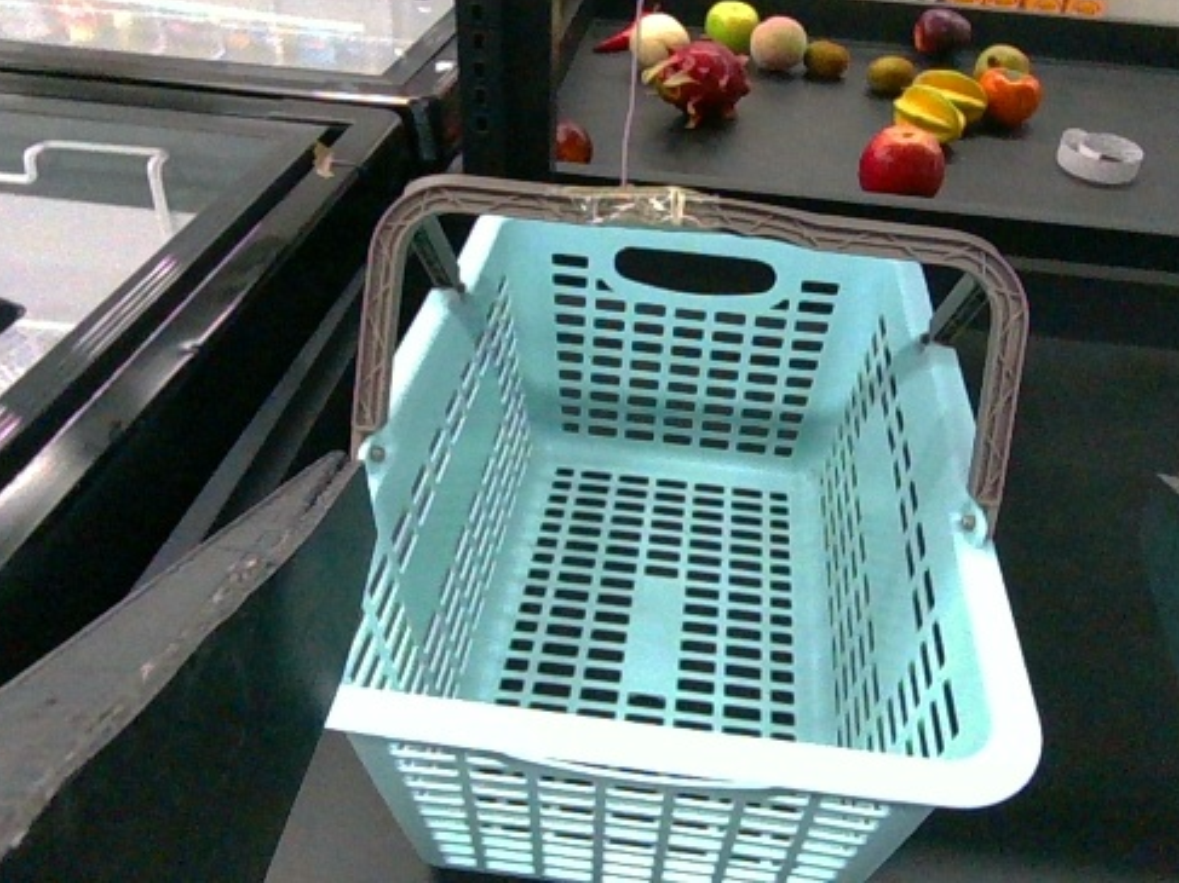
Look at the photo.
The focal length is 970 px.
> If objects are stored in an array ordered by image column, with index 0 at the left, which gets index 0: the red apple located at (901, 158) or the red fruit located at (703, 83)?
the red fruit
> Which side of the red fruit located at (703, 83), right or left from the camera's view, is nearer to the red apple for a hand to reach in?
right
